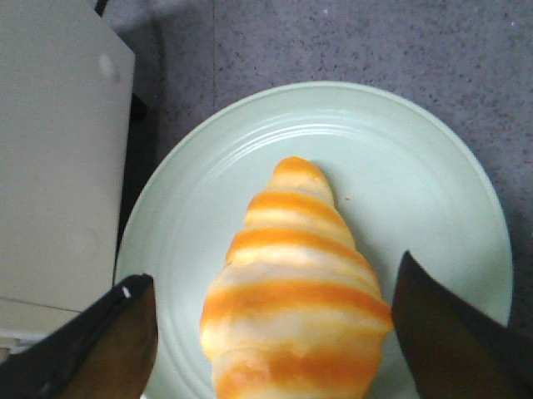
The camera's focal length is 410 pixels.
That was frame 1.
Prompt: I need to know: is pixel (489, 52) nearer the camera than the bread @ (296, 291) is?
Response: No.

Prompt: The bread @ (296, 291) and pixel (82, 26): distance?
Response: 0.207 m.

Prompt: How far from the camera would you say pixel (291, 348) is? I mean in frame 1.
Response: 0.149 m.

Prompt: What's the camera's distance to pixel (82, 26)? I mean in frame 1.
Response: 0.250 m.

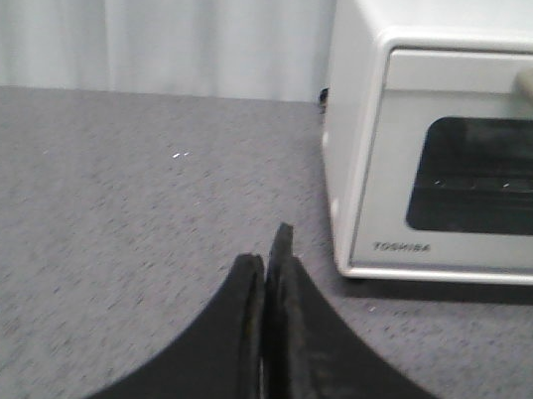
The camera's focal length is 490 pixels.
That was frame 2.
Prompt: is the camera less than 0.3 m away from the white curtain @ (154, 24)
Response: No.

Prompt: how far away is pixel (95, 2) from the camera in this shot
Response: 0.641 m.

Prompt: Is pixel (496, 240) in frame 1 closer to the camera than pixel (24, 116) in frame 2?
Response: Yes.

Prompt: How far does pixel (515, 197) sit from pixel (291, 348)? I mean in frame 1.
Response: 0.136 m.

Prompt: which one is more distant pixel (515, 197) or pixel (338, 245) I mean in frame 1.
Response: Pixel (515, 197).

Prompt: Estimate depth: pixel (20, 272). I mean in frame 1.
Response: 0.173 m.

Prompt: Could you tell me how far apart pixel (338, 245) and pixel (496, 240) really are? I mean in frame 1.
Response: 0.066 m.

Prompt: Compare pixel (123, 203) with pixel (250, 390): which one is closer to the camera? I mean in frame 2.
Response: Pixel (250, 390).

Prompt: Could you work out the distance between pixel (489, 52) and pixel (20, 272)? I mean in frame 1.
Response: 0.266 m.

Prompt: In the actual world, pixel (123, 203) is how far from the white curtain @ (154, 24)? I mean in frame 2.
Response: 0.298 m.

